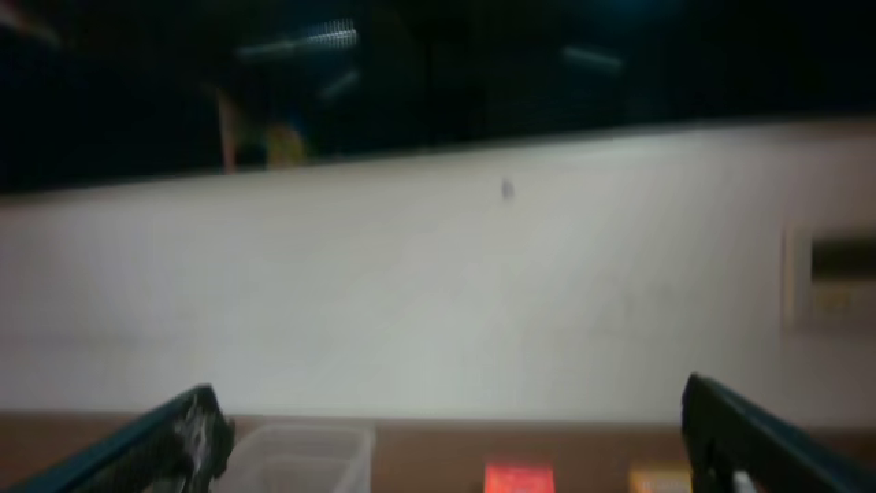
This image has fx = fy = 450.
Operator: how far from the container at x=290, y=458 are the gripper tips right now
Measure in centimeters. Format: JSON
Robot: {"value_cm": 42.4}
